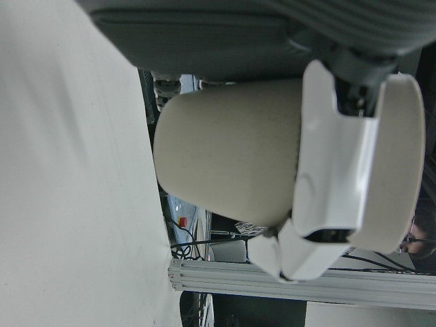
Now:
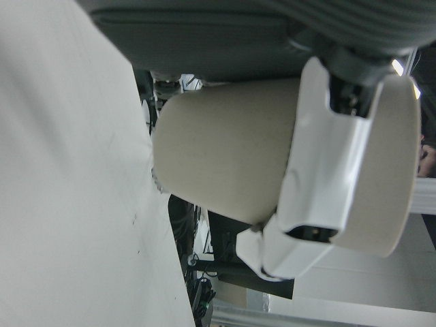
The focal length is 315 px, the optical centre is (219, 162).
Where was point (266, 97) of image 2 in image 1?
moved
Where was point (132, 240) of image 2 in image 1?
out of view
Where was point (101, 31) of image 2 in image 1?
on the gripper
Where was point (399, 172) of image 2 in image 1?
moved
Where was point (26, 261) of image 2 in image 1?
out of view
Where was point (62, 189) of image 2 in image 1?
out of view
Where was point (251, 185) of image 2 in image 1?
moved
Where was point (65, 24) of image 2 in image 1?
[105, 234]
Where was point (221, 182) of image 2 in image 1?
moved
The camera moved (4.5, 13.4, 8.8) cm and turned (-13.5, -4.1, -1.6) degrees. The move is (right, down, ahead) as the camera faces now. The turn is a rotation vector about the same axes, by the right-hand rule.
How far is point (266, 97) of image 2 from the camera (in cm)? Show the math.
In image 1: it moved, so can't triangulate
Depth ≈ 10.6 cm
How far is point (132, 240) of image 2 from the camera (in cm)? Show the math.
In image 1: out of view, so can't triangulate
Depth ≈ 52.6 cm
